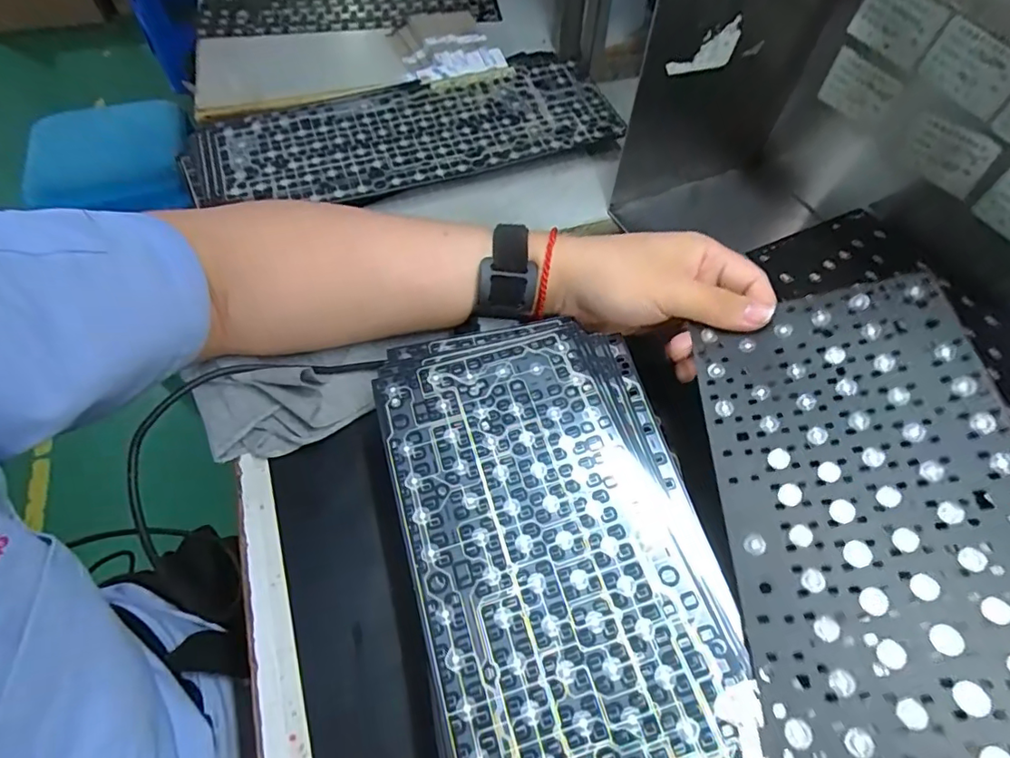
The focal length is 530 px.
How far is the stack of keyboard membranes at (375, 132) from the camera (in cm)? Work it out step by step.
Edge pixels: (187, 183), (606, 99)
Real size ≈ 37.9 cm
Apparent size = √((606 - 187)² + (183 - 99)²) = 427 px
Depth = focal length · real size / apparent size = 530 · 37.9 / 427 = 47.0 cm
